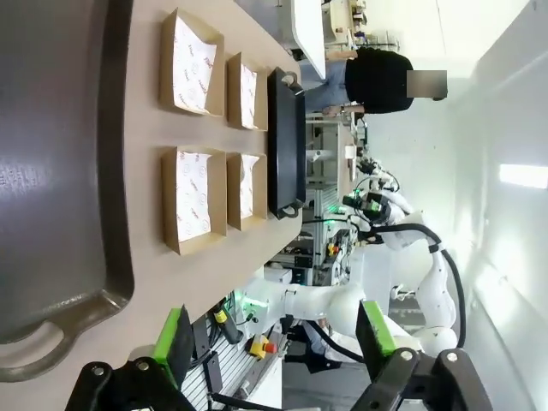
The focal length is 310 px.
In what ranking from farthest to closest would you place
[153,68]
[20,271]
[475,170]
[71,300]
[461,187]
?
[461,187] > [475,170] > [153,68] > [71,300] > [20,271]

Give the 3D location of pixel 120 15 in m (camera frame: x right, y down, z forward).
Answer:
(-0.167, -0.212, 0.262)

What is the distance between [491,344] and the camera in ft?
8.314

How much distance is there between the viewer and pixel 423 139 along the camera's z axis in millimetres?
4064

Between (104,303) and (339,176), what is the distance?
231.0cm

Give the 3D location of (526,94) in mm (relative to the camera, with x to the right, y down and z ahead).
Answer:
(2286, -1042, 1983)

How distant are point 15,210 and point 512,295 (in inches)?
132.85

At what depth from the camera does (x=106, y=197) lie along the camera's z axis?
292mm

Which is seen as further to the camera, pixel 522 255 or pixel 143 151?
pixel 522 255

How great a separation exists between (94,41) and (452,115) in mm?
4605

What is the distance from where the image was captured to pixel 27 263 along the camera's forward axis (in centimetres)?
20.9

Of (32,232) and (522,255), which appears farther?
(522,255)

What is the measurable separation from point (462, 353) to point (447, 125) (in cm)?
465.4

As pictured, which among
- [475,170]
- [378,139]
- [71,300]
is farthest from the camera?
[378,139]

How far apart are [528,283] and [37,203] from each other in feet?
10.223

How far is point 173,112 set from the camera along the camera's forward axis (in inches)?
15.97

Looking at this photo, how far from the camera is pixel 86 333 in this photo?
271mm

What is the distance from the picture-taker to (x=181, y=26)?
38.4 cm

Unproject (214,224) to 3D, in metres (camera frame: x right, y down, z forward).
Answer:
(-0.099, 0.025, 0.517)

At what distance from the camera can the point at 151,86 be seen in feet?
1.171

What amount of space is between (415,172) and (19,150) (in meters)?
4.672

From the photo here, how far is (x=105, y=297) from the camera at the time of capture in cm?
29.1
